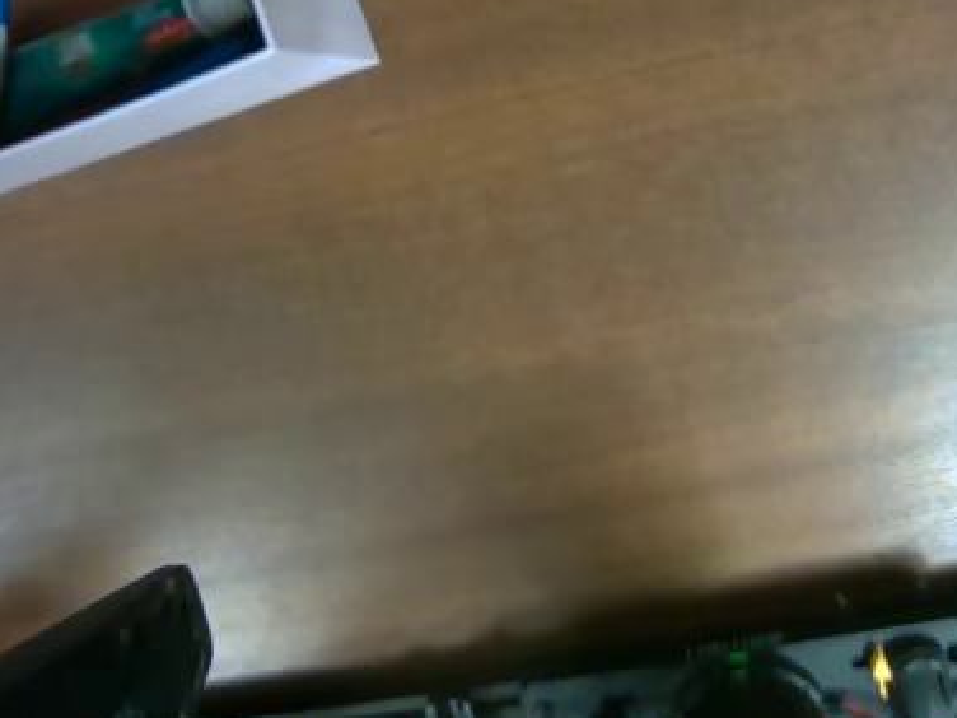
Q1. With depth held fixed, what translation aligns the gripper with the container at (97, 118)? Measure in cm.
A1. left: 15.5 cm / up: 2.1 cm

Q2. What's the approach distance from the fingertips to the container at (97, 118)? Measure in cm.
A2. 17.9 cm

